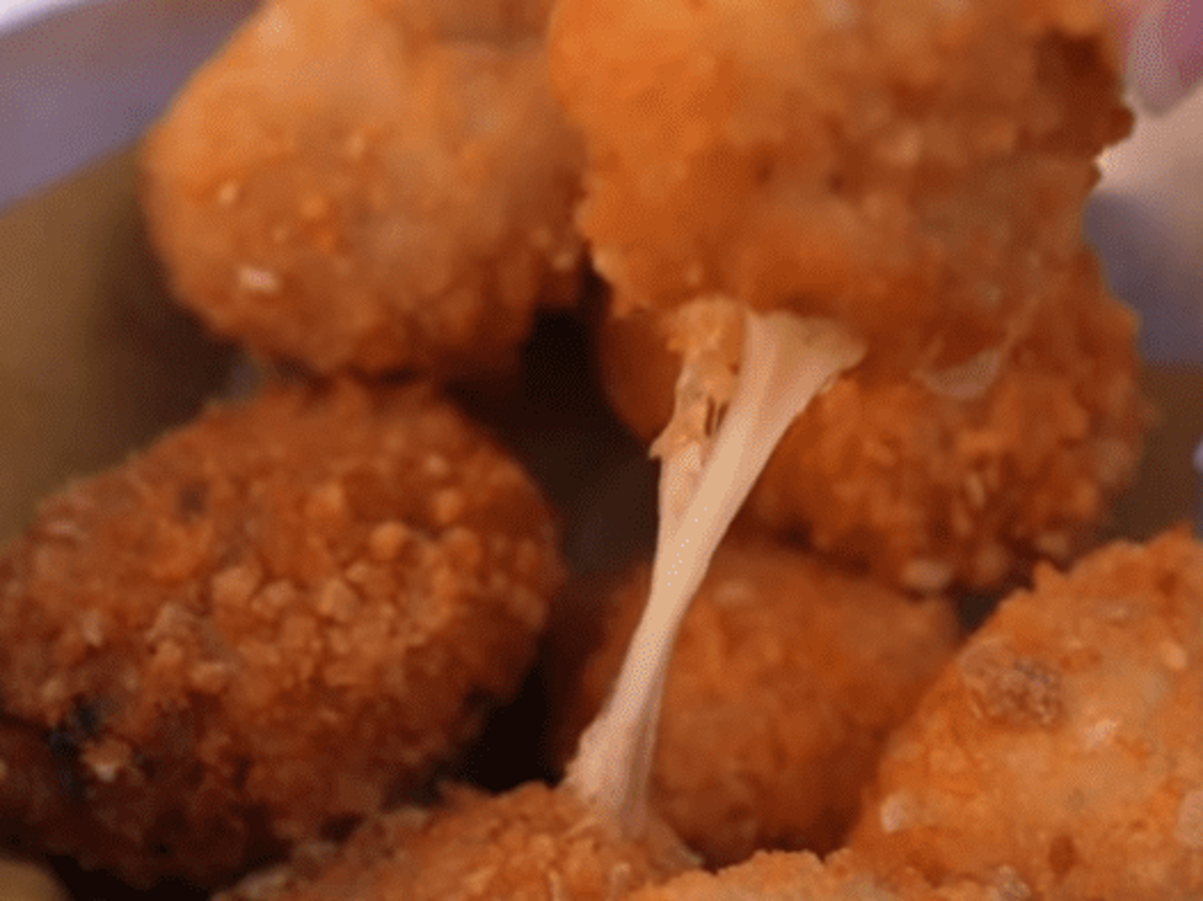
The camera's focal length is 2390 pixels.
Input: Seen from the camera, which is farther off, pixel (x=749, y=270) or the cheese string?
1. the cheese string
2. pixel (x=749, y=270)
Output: 1. the cheese string
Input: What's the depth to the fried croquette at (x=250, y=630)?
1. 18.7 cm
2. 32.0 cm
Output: 1. 18.7 cm
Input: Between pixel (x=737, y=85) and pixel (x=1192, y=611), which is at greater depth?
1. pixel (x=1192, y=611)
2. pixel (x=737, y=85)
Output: 1. pixel (x=1192, y=611)
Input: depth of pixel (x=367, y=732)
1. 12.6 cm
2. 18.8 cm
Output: 2. 18.8 cm
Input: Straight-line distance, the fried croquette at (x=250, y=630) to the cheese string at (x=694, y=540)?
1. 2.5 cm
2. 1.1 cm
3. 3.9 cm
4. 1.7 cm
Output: 3. 3.9 cm
